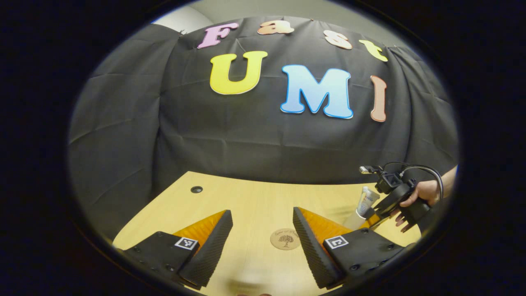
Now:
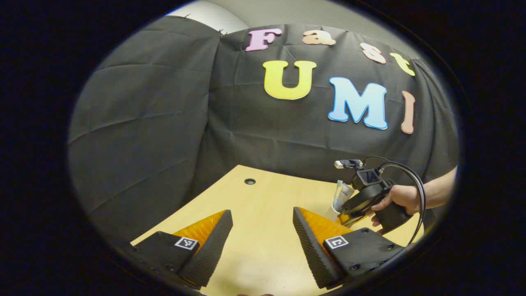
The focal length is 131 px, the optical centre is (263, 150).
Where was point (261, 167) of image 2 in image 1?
[213, 173]
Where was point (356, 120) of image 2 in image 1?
[313, 110]
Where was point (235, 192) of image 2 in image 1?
[180, 202]
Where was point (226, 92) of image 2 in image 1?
[174, 94]
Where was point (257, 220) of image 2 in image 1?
hidden
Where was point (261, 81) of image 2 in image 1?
[207, 77]
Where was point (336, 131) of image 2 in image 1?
[291, 125]
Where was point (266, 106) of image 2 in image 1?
[213, 104]
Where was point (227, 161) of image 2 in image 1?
[181, 168]
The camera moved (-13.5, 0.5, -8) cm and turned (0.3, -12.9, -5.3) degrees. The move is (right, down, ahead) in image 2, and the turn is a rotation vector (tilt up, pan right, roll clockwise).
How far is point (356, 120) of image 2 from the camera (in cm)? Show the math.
Match in image 1: (313, 110)
Lens distortion: too large to triangulate
Depth by eye ≈ 64.3 cm
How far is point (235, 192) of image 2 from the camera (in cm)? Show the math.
Match in image 1: (180, 202)
Lens distortion: too large to triangulate
Depth by eye ≈ 58.5 cm
